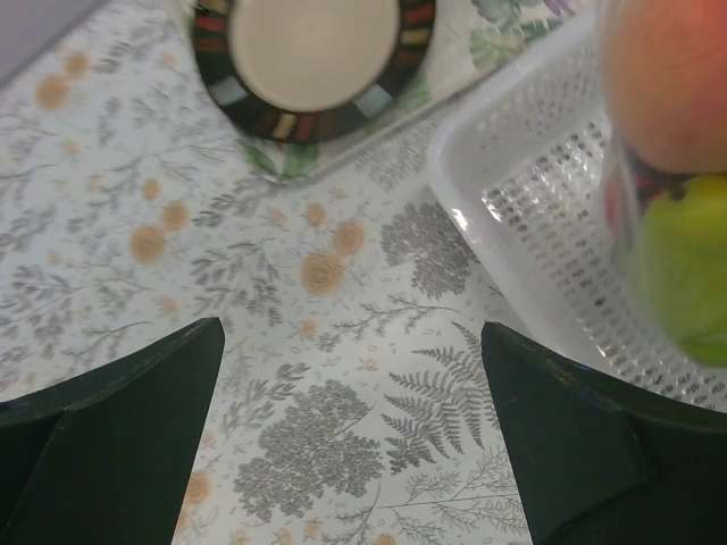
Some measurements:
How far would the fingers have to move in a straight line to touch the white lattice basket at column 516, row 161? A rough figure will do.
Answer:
approx. 30cm
